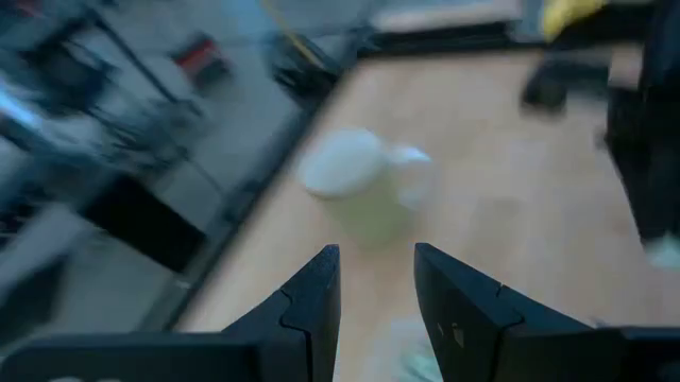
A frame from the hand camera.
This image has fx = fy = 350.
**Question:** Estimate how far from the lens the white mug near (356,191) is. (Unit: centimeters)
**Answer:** 31.7 cm, roughly.

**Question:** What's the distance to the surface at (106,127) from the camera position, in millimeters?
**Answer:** About 2607 mm from the camera.

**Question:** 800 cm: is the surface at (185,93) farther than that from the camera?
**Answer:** No.

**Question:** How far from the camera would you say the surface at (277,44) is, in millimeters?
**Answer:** Approximately 1691 mm.

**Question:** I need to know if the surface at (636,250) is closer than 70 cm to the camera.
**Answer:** Yes.

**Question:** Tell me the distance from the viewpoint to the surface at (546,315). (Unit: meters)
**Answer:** The depth is 0.062 m.

